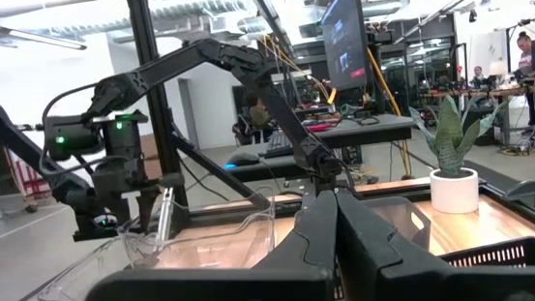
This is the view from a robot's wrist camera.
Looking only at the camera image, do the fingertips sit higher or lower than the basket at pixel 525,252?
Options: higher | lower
higher
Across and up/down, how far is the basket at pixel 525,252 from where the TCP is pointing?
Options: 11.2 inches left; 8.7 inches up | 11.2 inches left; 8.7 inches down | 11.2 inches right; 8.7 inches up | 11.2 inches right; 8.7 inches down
11.2 inches right; 8.7 inches down
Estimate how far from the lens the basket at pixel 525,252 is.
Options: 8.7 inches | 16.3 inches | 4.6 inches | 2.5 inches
16.3 inches
